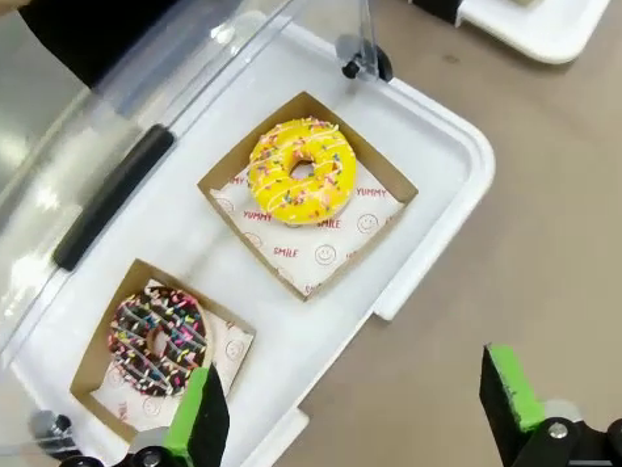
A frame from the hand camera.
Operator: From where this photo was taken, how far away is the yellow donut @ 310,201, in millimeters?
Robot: about 382 millimeters
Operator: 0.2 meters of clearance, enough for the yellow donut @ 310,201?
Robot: yes
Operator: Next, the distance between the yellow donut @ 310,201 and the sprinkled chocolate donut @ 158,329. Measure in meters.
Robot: about 0.16 meters
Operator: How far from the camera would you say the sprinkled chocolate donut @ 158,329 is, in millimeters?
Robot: about 360 millimeters
